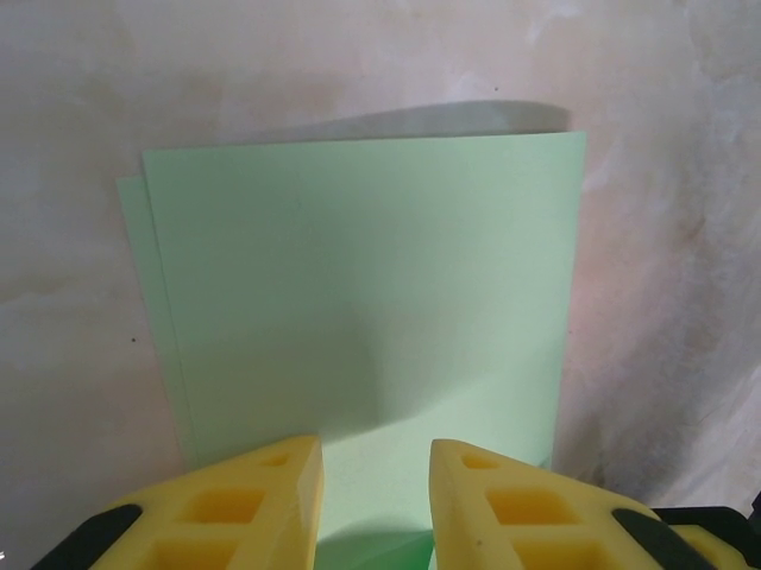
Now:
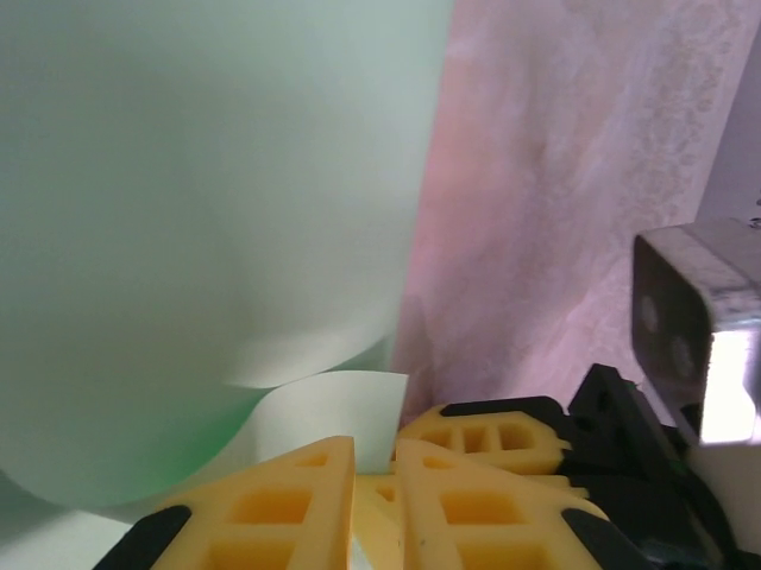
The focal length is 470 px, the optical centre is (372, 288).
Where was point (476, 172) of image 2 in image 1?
[623, 279]
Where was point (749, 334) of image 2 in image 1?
out of view
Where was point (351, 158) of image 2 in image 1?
[496, 317]
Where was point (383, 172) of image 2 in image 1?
[527, 317]
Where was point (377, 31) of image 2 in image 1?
[510, 204]
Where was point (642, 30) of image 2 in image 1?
out of view
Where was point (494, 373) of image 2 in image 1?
[665, 453]
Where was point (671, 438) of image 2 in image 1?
out of view
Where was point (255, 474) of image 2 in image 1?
on the gripper
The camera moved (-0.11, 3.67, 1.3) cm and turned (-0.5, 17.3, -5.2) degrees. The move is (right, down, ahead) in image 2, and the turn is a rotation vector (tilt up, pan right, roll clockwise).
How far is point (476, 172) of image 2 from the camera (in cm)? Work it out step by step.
Match in image 1: (623, 279)
Lens distortion: small
Corrected for the turn = (623, 279) rotated by (0.5, -17.3, 5.2) degrees = (462, 290)
Shift in y = 290 - 172 = 118 px
Pixels from centre = 290 - 288 = 2 px
Depth = (focal length × move down - pixels from centre × move ahead) / shift = (470 × 3.67 - 2 × 1.3) / 118 = (1724.9 - 2.6) / 118 = 1722.3 / 118 = 14.6 cm
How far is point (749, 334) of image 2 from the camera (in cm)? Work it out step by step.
Match in image 1: out of view, so can't triangulate
Depth ≈ 7.7 cm
